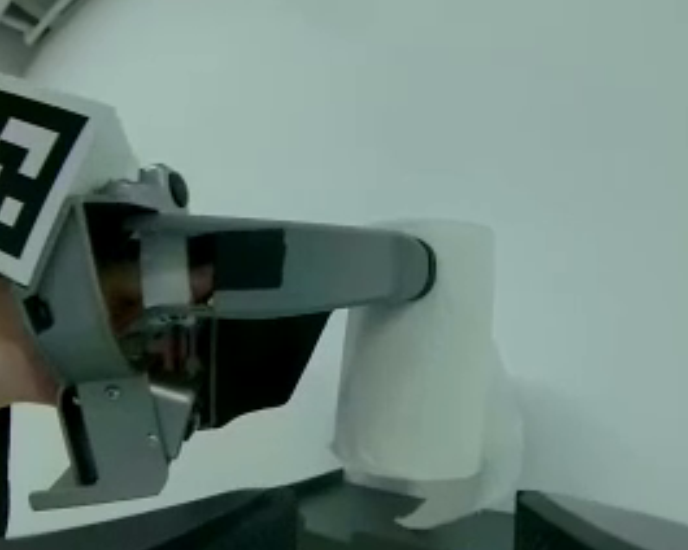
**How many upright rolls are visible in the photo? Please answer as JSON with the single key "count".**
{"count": 1}

**How far from the camera would you say pixel <580, 229> is? Tell me briefly.**
Estimated at 218 mm.

**What is the direct line distance between the roll at <421, 356> and pixel <655, 276>? Tell me briefly.**
Looks like 158 mm.

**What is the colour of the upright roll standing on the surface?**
The roll is white.

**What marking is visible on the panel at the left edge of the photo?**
The panel bears a blocky black-and-white square marker pattern.

